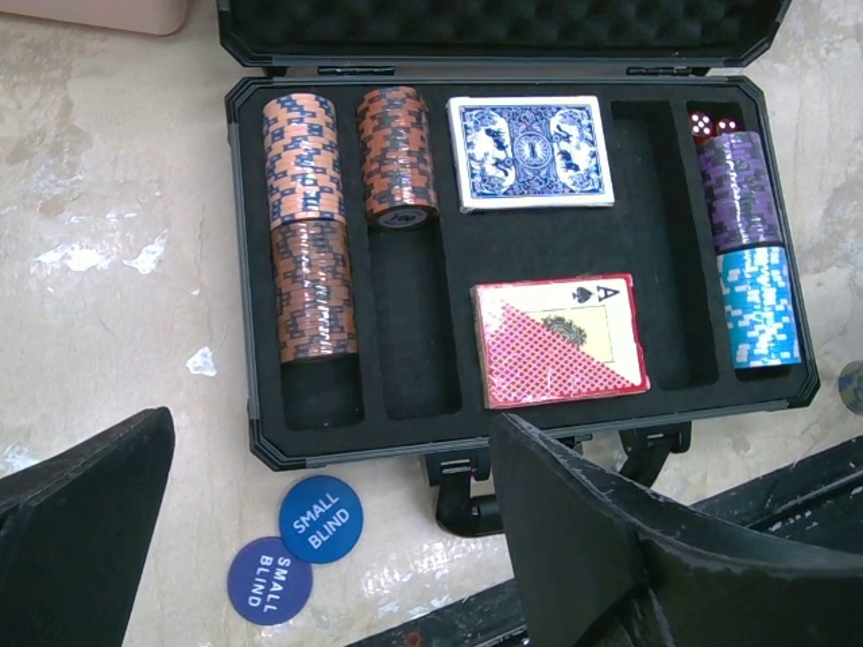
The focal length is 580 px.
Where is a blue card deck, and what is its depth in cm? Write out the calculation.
Position in the image: (529, 142)
Endpoints: (528, 98), (533, 207)
Span in the image = sqrt((533 - 528)^2 + (207 - 98)^2) = 109 px
Actual span ≈ 6.4 cm
Depth = focal length * actual span / span in the image = 580 * 6.4 / 109 = 34.1 cm
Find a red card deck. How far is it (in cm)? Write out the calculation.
Position in the image: (560, 349)
Endpoints: (553, 280), (567, 400)
Span in the image = sqrt((567 - 553)^2 + (400 - 280)^2) = 121 px
Actual span ≈ 6.4 cm
Depth = focal length * actual span / span in the image = 580 * 6.4 / 121 = 30.7 cm
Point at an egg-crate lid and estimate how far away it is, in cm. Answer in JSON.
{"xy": [651, 34], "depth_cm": 35.5}
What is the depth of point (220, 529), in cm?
32.7
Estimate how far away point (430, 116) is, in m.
0.324
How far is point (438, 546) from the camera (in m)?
0.345
